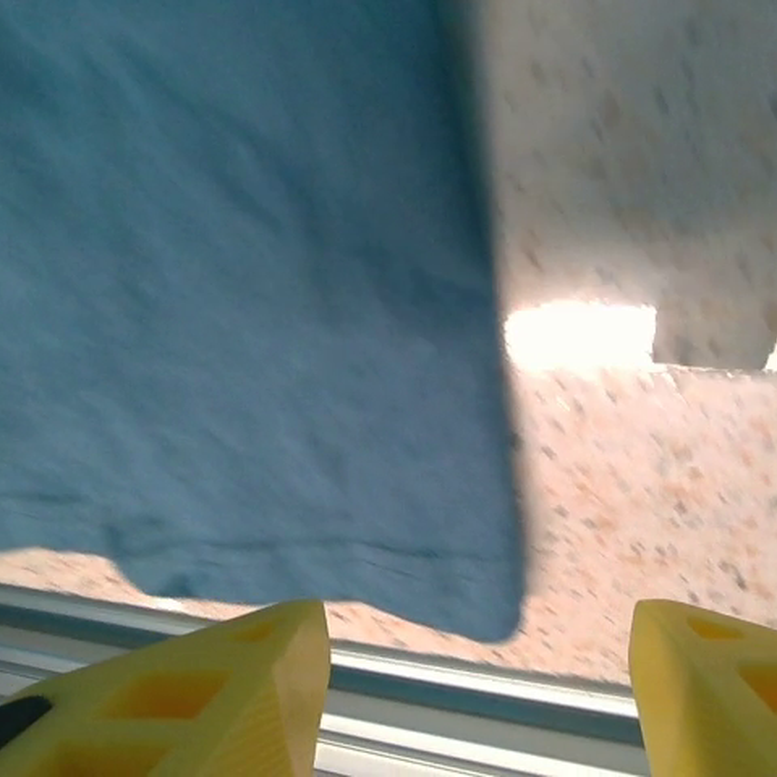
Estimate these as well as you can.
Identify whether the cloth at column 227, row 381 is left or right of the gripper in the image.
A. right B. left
B
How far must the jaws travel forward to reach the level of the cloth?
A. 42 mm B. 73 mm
B
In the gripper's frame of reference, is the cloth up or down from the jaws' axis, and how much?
up: 6 mm
